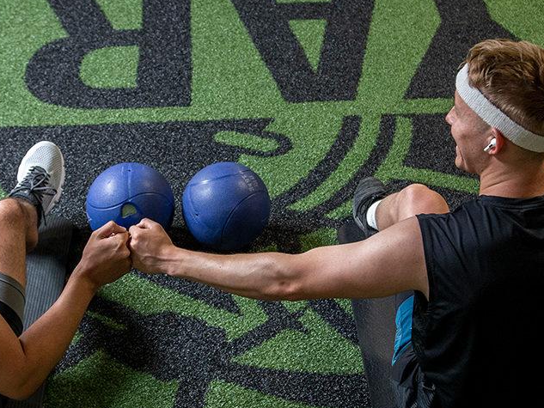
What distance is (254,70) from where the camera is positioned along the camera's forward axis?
3.42 m

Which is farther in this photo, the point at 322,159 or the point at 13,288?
the point at 322,159

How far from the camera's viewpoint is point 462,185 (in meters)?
3.02

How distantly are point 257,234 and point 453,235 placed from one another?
1.06 metres

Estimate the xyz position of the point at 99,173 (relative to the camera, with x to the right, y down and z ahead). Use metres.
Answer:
(-0.70, -0.12, 2.89)

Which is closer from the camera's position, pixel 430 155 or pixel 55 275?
pixel 55 275

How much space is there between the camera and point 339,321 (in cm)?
251

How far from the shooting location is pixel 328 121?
3.20m

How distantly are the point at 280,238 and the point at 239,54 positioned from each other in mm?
1144

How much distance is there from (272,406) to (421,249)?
2.73 feet

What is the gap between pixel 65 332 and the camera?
1.90m

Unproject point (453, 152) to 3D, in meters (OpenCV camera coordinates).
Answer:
(0.75, -0.21, 3.14)

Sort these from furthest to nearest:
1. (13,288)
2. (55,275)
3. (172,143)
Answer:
(172,143) > (55,275) > (13,288)

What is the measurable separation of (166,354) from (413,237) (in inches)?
39.7

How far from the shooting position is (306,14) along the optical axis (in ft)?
12.4

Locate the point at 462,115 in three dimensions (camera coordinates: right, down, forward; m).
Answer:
(0.45, -0.21, 1.81)

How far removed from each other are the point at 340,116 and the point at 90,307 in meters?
1.41

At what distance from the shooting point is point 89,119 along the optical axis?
10.2 ft

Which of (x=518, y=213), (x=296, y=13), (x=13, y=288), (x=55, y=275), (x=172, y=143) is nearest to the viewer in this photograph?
(x=518, y=213)

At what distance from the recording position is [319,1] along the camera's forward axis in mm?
3876

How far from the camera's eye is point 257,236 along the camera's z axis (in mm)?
2729

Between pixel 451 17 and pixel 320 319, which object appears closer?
pixel 320 319

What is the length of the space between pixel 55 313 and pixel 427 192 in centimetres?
124
